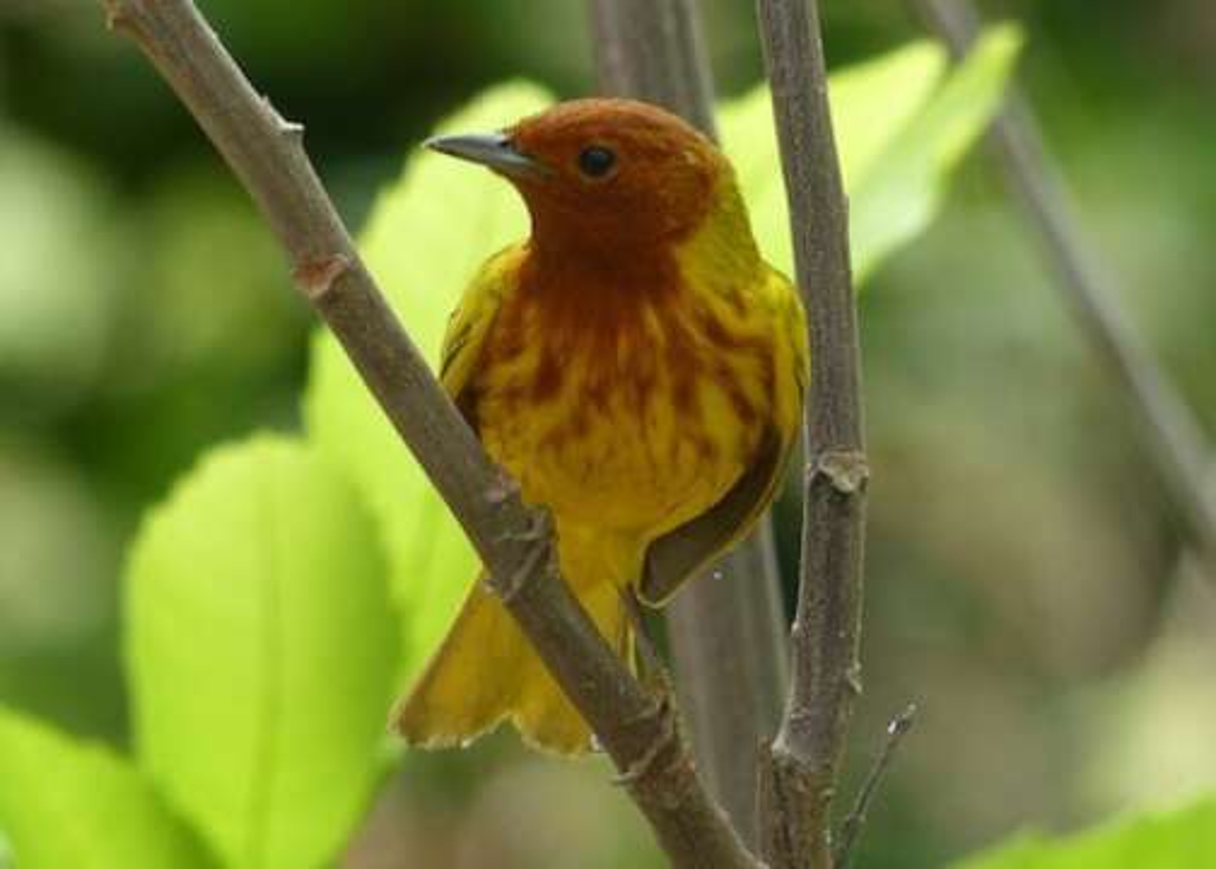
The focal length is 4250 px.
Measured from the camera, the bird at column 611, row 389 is 0.688 m away.
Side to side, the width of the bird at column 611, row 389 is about 0.059 m.
